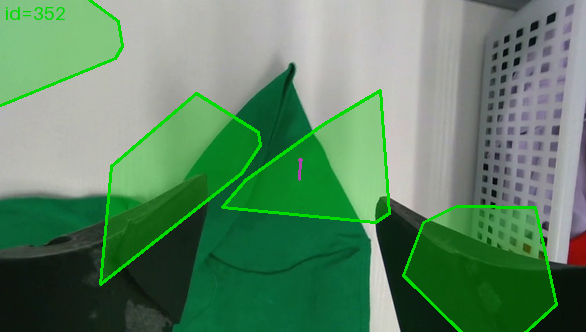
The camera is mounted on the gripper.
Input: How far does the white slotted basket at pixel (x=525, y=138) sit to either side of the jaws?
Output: 17.2 centimeters right
